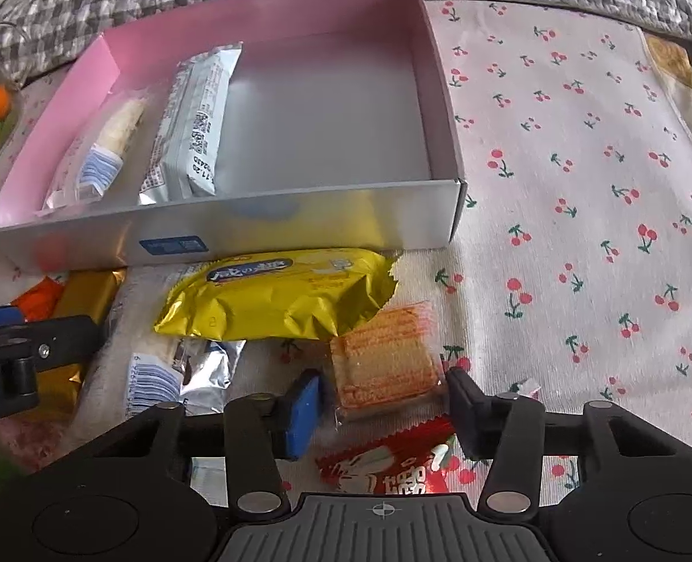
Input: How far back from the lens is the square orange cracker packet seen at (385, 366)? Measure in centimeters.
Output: 12.9
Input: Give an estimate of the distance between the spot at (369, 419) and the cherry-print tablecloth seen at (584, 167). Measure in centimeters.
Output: 17.4
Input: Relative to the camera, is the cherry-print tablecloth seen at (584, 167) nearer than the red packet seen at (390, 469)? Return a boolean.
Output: false
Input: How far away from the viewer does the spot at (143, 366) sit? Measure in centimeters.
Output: 13.6
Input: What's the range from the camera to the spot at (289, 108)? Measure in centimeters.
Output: 23.9
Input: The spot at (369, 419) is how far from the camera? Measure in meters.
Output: 0.154
